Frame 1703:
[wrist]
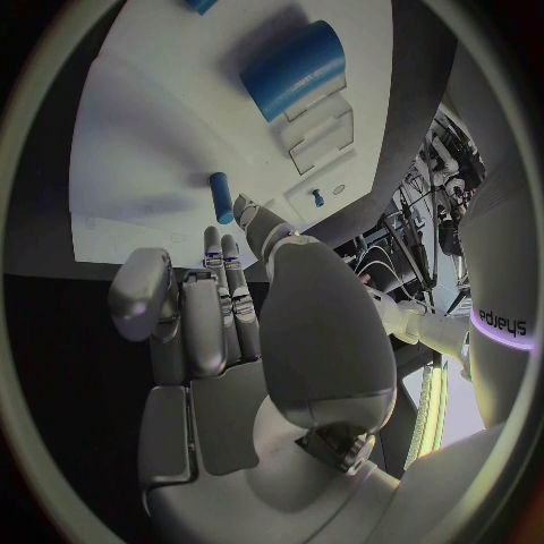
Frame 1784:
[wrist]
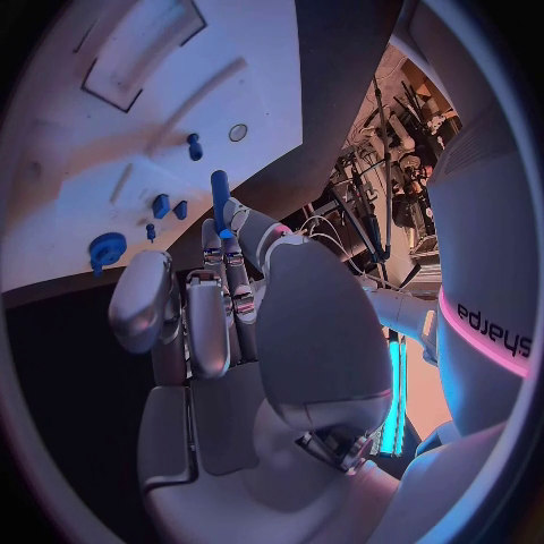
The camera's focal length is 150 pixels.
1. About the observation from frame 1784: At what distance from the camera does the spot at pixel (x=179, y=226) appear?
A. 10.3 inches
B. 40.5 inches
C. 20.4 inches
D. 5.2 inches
A
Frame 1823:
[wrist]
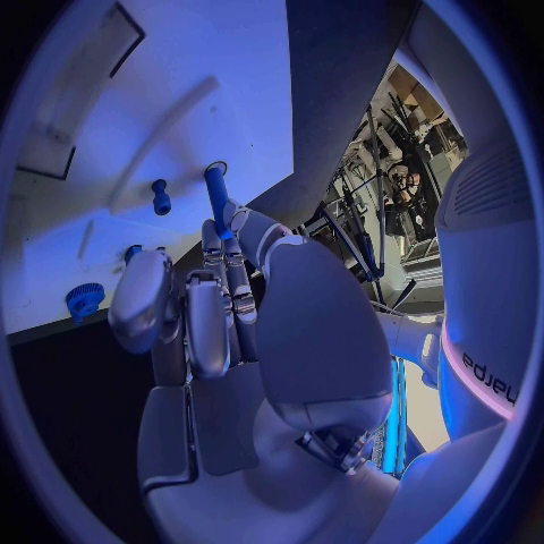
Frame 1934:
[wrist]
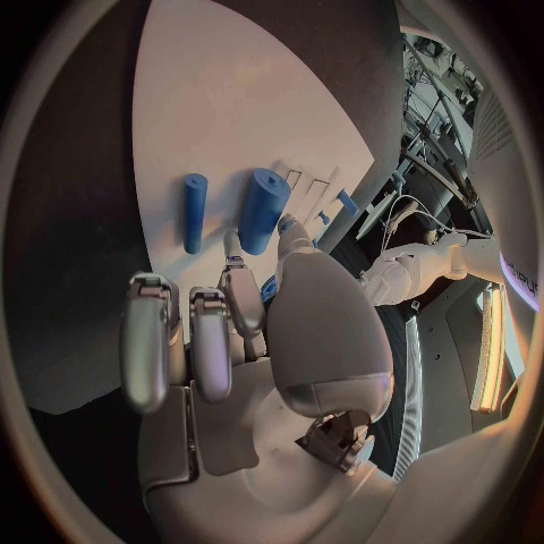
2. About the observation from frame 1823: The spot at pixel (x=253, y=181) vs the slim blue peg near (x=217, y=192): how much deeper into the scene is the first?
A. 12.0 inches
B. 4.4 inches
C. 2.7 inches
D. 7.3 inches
C
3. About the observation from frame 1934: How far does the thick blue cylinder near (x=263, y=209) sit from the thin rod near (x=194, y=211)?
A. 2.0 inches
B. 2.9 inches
A
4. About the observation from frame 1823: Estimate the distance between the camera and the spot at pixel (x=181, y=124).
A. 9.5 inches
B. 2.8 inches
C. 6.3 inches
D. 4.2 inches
B
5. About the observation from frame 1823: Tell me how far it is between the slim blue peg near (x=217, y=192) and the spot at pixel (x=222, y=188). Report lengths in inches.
0.2 inches.
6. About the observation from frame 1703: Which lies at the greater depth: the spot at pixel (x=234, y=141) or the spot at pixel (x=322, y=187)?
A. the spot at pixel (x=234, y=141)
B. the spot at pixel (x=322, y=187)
B
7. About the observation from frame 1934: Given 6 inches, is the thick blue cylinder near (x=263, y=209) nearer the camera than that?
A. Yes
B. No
A
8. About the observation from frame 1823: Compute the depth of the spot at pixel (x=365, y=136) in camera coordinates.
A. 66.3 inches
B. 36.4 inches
A
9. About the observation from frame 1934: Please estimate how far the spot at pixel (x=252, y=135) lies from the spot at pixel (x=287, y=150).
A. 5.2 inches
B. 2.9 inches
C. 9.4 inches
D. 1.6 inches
D
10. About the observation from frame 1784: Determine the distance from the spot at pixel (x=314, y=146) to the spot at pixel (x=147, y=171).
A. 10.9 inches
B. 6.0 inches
A
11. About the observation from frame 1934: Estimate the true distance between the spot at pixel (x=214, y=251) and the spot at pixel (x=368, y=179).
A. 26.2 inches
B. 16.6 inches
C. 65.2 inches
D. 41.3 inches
B
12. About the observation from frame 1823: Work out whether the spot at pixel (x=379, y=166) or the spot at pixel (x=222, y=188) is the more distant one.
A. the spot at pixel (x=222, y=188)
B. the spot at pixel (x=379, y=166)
B
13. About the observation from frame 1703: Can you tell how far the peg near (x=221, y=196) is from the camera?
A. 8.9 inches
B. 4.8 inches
B
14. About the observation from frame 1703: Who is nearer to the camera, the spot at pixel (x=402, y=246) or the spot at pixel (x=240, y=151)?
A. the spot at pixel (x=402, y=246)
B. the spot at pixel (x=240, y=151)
B
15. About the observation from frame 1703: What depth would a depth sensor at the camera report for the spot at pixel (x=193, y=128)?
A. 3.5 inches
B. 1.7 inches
A
